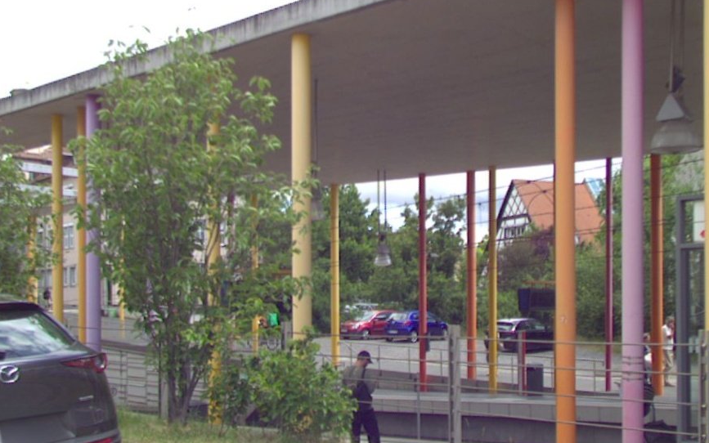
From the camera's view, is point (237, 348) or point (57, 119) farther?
point (57, 119)

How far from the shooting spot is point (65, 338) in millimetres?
4042

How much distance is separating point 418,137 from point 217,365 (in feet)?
40.8

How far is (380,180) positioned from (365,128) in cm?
918

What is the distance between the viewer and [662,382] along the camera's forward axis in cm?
2104

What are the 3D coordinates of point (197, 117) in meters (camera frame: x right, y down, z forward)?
(-1.51, -0.96, 7.93)

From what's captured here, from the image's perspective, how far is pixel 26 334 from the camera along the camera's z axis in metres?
3.83

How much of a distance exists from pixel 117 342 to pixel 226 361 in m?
2.87

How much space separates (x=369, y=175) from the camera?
26874 mm

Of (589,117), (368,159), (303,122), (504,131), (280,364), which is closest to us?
(280,364)

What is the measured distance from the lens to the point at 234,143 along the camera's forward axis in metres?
8.38

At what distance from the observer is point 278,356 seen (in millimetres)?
7619

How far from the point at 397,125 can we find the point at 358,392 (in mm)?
12717

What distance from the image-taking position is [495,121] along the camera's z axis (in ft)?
59.4

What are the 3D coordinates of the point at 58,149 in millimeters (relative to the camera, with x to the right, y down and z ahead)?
(-6344, -1477, 17525)

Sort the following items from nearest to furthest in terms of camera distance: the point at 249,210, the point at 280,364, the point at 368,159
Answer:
the point at 280,364 < the point at 249,210 < the point at 368,159

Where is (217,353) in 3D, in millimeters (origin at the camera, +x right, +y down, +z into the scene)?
(-1245, 1161, 7277)

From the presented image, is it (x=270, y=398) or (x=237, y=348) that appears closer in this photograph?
(x=270, y=398)

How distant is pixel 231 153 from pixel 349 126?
11054 millimetres

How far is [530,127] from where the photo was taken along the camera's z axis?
60.8 feet

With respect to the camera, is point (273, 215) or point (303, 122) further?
point (303, 122)

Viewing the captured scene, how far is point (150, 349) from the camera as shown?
4.51 metres

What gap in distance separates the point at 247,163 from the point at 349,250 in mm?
56983
